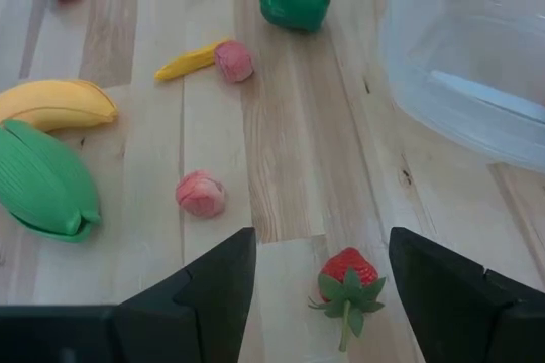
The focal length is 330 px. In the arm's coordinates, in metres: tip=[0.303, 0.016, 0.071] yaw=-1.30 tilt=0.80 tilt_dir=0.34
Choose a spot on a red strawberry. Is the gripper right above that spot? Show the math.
Red strawberry: pixel (349, 277)
Where the gripper would land: (323, 272)
Offset right in the image ≈ 0.013 m
Offset up in the image ≈ -0.003 m
Image right, in the arm's axes = (cos(yaw), sin(yaw)) = (cos(-1.30), sin(-1.30)) = (0.267, -0.964)
Image up, in the arm's axes = (-sin(yaw), cos(yaw)) = (0.964, 0.267)
Move = offset right × image right + offset up × image up = 0.013 × (0.267, -0.964) + (-0.003) × (0.964, 0.267) = (0.001, -0.013) m
Goal = tip + move = (0.303, 0.016) + (0.001, -0.013) = (0.304, 0.003) m
Distance to move = √(0.001² + (-0.013)²) = 0.013 m
Lined up (within 0.02 m)? 0.013 < 0.02, so yes
